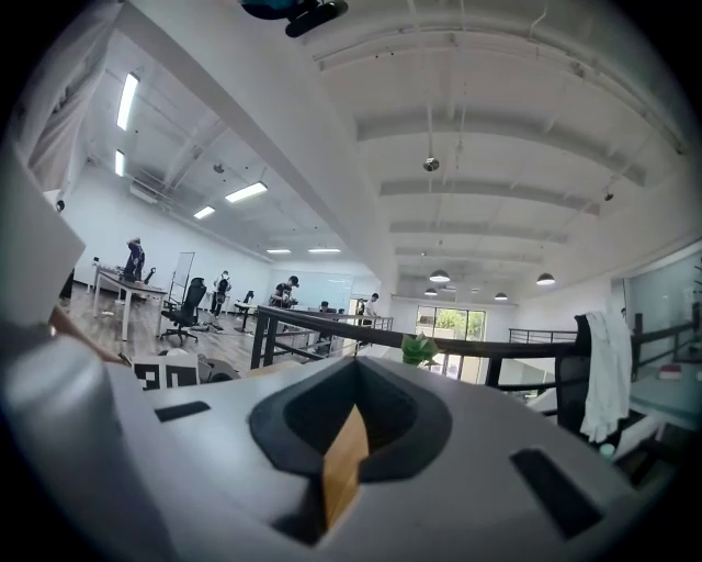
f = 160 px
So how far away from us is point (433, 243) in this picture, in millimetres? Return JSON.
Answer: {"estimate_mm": 5024}
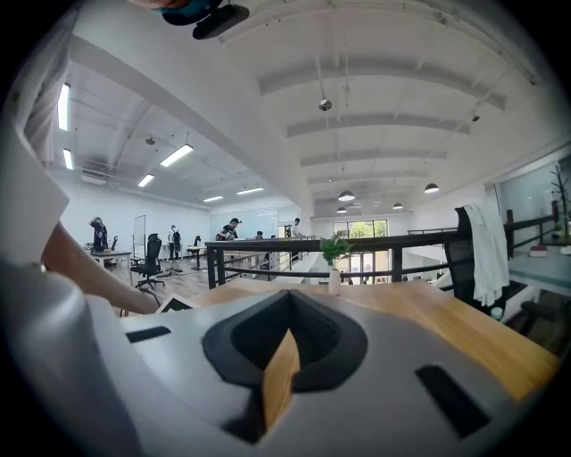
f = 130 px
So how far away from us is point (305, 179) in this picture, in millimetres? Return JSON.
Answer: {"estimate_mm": 5665}
